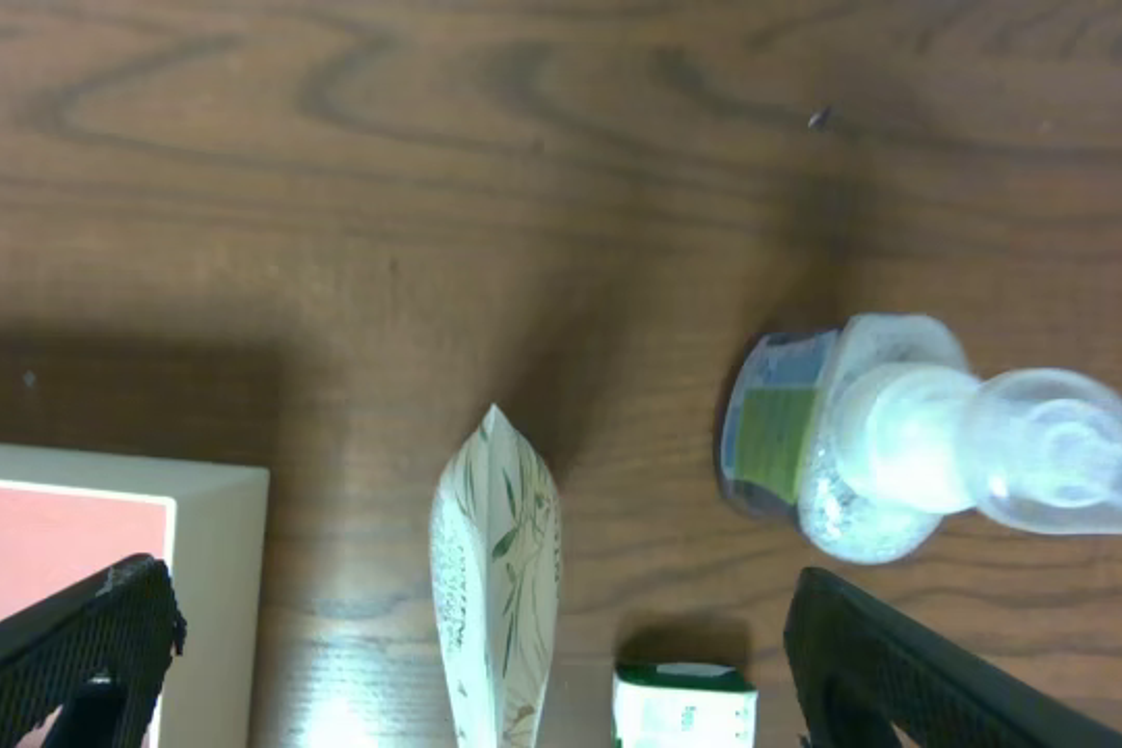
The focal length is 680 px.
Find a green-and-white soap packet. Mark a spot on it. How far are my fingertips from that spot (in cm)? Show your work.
Where the fingertips would meet: pixel (470, 618), depth ≈ 9.5 cm
Green-and-white soap packet: pixel (682, 703), depth ≈ 27.3 cm
Ahead = object depth − fingertip depth = 27.3 − 9.5 = 17.8 cm
Right of the fingertips ≈ 8.6 cm
Down from the fingertips ≈ 10.0 cm
Total distance = √(ahead² + right² + down²) = √(17.8² + 8.6² + 10.0²) = 22.2 cm
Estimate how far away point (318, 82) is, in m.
0.319
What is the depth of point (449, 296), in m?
0.313
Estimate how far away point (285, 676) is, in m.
0.310
